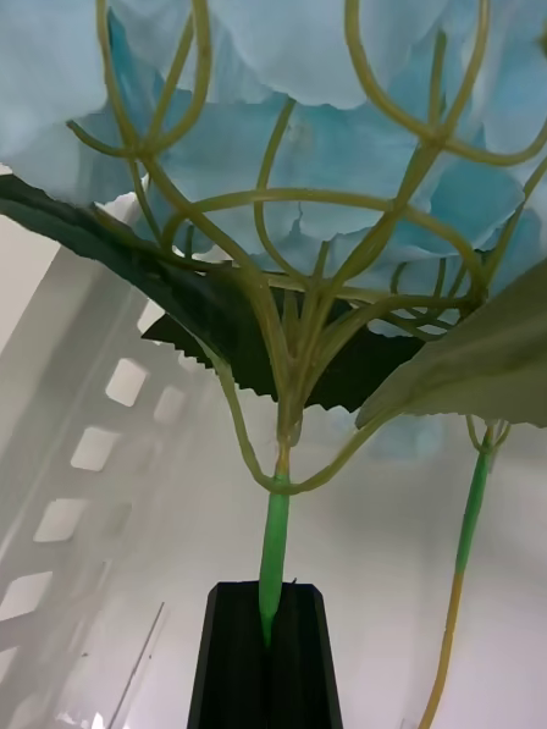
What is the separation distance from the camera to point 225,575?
0.692 ft

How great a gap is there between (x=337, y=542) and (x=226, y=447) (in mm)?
65

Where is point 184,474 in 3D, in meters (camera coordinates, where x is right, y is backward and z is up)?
(-0.041, -0.224, -0.051)

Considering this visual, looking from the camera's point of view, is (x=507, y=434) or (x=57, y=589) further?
(x=507, y=434)

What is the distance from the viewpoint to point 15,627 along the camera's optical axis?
0.530 ft

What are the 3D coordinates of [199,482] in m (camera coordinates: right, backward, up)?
(-0.034, -0.223, -0.055)

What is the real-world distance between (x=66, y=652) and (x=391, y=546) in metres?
0.145

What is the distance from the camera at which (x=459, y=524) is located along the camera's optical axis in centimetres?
20.8

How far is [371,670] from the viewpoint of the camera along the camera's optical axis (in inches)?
7.73

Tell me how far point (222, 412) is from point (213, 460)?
2.3 centimetres

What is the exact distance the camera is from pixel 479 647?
0.195 metres

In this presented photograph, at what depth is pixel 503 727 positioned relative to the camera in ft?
0.615

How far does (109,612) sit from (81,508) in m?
0.064

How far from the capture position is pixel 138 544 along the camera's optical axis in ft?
0.714

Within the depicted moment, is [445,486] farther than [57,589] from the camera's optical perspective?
Yes

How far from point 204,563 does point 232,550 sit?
0.014 metres

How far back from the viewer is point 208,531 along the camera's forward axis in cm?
21.7

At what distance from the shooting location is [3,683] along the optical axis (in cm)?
16.5

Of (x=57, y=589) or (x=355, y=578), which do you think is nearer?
(x=57, y=589)

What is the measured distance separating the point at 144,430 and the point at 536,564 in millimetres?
175

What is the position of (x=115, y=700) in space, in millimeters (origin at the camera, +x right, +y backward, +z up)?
(-67, -202, -143)
